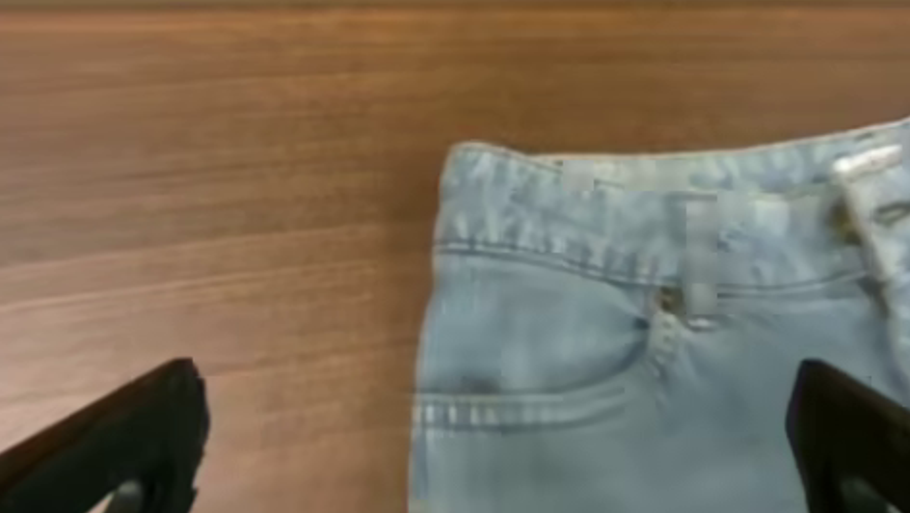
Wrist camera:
[request] With respect to the TCP, which is closer, the shorts at (x=893, y=251) or the waistband at (x=637, y=218)?
[reply] the waistband
